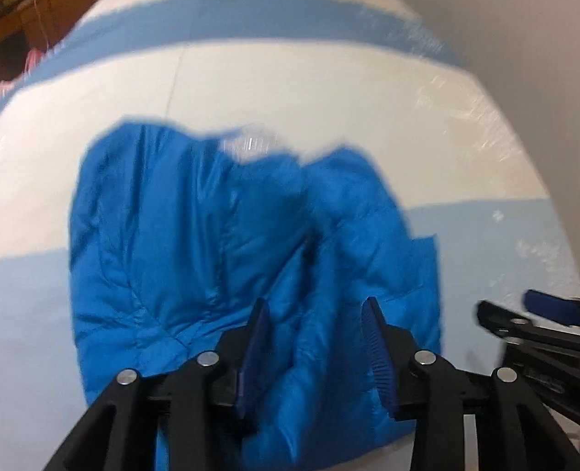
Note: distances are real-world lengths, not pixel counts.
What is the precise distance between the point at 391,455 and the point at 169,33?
69.2 cm

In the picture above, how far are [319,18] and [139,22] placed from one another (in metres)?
0.380

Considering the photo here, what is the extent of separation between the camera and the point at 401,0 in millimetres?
616

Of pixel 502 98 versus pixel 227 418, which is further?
pixel 502 98

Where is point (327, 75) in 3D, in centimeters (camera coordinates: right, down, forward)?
(5.1, -24.2, 37.8)

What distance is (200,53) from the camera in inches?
14.49

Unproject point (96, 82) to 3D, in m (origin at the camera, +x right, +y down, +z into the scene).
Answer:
(-0.318, -0.238, 0.326)

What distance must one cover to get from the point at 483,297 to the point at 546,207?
286mm

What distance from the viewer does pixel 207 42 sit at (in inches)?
15.07

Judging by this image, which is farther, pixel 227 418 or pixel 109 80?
pixel 109 80

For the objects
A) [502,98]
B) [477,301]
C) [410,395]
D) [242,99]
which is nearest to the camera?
[410,395]

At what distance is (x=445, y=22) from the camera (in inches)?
20.83

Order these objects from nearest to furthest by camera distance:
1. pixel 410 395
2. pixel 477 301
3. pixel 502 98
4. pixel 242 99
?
pixel 410 395, pixel 477 301, pixel 242 99, pixel 502 98

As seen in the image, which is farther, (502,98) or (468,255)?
(502,98)

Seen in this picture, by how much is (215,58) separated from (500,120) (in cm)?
55.7

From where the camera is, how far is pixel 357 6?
1.722 feet

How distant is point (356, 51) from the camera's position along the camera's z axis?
423mm

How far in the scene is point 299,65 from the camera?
0.379 m

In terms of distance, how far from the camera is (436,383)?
0.197 feet

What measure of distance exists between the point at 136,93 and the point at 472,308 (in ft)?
1.709

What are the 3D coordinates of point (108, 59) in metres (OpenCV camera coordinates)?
(-0.329, -0.301, 0.349)

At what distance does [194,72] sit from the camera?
1.142ft

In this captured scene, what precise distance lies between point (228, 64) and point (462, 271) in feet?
1.404
